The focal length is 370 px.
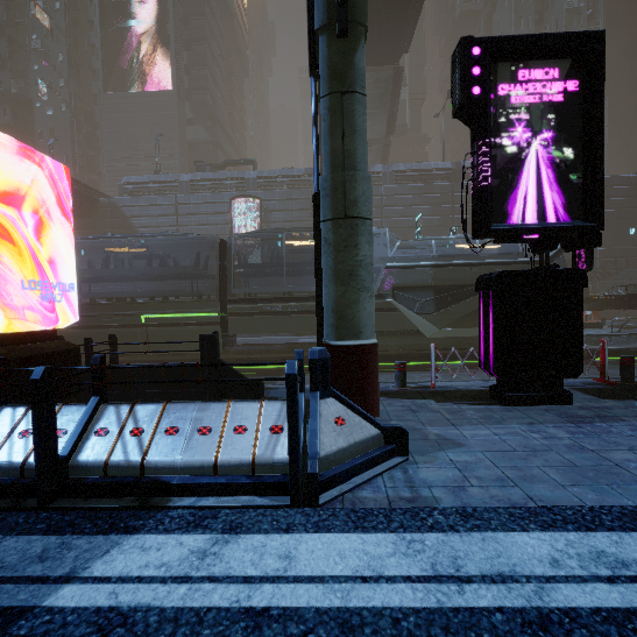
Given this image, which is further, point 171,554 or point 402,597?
point 171,554

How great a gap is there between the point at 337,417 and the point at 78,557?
2473 mm

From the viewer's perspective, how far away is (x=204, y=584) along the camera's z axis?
2.39m

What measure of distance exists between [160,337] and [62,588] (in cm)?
1420

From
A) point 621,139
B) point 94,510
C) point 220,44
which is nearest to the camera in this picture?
point 94,510

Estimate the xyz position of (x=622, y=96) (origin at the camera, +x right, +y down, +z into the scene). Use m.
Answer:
(45.72, -33.46, 57.20)

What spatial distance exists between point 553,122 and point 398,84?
30222mm

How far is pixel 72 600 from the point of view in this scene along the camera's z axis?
7.45 ft

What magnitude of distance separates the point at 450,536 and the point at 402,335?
42.9 ft

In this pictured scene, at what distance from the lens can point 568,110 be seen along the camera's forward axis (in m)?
6.25

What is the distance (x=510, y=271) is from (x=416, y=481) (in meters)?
4.04

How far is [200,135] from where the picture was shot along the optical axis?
46.5 metres

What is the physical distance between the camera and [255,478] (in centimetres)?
349

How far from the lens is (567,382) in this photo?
26.0 ft

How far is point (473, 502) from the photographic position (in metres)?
3.30

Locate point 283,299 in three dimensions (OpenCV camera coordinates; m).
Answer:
(-1.45, -0.76, 15.31)

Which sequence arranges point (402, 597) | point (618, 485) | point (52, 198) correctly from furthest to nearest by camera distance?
point (52, 198) > point (618, 485) > point (402, 597)

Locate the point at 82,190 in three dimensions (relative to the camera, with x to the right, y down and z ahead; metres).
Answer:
(-19.54, -10.56, 30.60)

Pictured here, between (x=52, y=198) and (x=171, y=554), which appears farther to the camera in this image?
(x=52, y=198)

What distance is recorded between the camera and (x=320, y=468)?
355 cm

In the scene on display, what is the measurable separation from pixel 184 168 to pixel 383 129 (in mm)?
24932

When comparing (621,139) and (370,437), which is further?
(621,139)

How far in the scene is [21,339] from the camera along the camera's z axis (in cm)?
569
